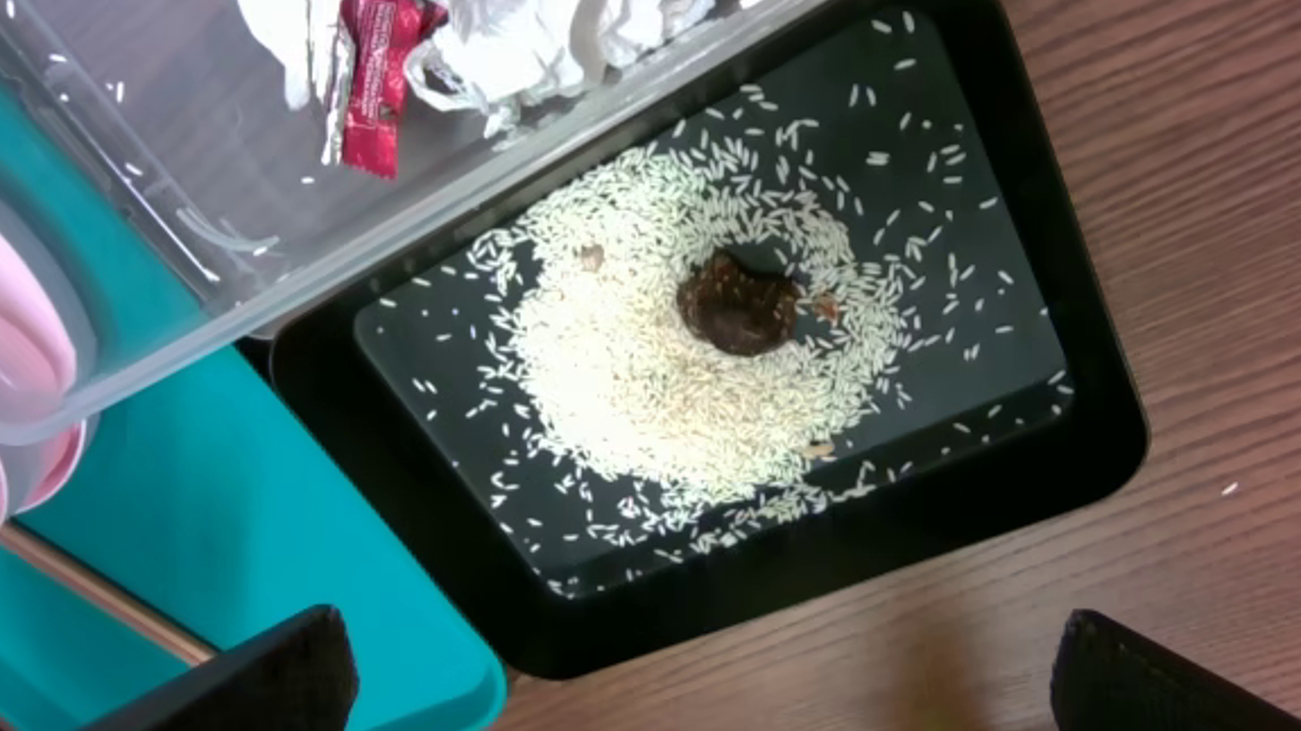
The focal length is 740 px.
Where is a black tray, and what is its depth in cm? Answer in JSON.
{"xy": [1030, 476], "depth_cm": 27.9}
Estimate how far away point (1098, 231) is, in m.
0.255
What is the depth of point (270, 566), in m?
0.363
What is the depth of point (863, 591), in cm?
33.5
